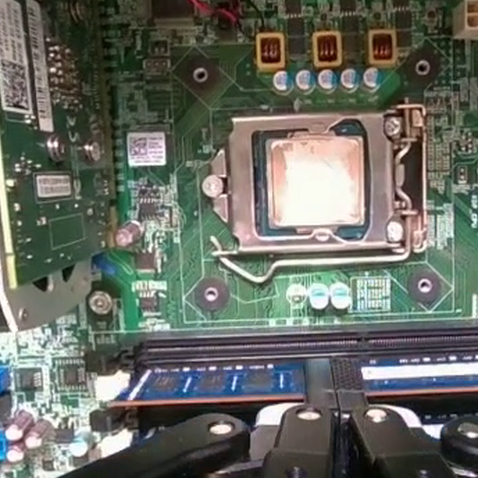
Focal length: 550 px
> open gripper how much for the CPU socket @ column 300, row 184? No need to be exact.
0.05 meters
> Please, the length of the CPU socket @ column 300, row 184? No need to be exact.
0.07 meters
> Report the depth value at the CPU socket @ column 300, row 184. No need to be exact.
0.19 meters
